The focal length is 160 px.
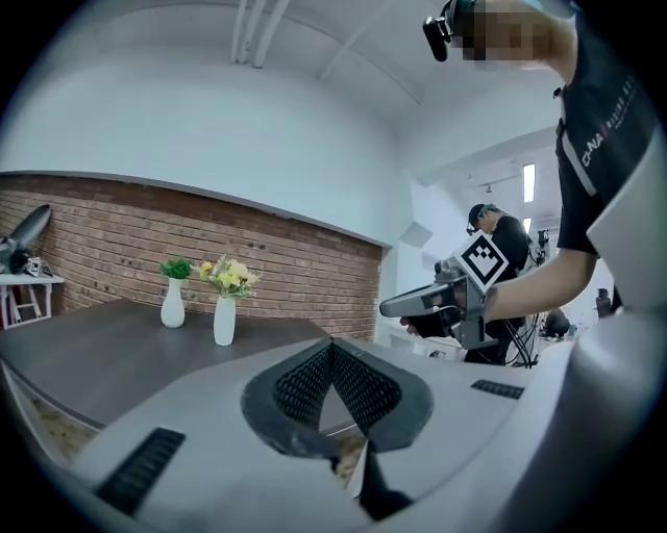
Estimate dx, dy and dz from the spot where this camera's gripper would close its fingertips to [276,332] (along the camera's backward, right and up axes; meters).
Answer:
(-0.610, -0.283, -0.287)

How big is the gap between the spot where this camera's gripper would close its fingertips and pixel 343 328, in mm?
1218

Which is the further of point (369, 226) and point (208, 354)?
point (369, 226)

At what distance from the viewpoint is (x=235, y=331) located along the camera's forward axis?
0.623m

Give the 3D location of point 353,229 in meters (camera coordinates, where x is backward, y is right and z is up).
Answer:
(-1.158, 0.162, 0.262)

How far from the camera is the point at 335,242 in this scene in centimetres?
123.3

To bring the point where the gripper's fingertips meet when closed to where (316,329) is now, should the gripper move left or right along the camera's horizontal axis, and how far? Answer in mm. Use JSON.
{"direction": "left", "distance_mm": 101}

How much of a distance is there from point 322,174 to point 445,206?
7.687 feet

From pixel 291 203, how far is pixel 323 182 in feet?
1.017

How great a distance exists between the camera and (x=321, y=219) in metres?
1.021

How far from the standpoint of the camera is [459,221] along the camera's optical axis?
256.3 centimetres

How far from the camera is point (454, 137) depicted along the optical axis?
0.993 m

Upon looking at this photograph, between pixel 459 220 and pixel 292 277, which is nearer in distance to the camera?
pixel 292 277

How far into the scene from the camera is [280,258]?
3.302 ft

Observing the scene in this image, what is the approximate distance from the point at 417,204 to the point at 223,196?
1.504 meters

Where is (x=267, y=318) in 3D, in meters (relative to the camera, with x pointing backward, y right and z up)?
(-0.933, -0.413, -0.344)

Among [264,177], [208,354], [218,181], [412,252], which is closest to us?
[208,354]

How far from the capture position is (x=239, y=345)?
19.96 inches

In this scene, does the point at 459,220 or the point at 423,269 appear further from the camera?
the point at 459,220

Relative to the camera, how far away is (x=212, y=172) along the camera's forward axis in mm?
674

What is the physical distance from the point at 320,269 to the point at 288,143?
0.940 m

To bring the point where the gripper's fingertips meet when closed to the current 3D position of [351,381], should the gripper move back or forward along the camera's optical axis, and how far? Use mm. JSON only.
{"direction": "back", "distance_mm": 26}

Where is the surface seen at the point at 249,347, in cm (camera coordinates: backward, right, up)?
(-51.3, -31.1, -31.4)

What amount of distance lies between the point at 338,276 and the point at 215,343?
922 mm

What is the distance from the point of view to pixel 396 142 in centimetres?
159.3

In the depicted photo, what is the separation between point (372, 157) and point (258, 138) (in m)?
1.054

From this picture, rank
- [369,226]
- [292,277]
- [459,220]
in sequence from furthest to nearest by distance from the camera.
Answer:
[459,220]
[369,226]
[292,277]
